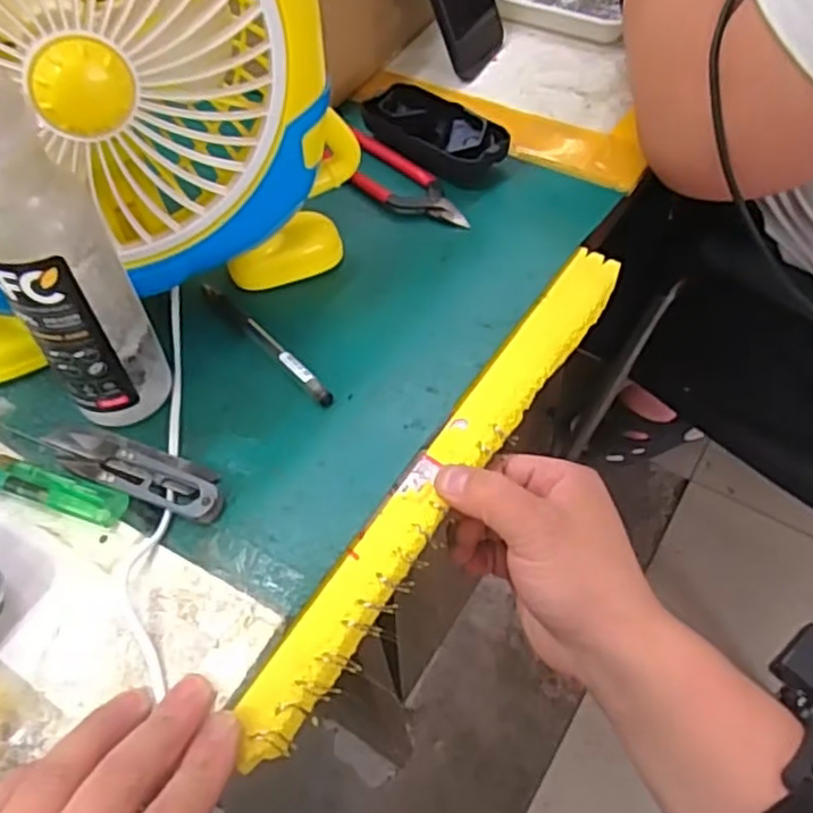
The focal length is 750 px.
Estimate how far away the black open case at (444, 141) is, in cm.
54.2
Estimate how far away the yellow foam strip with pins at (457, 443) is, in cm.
38.0
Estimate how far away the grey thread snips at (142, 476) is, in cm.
37.8
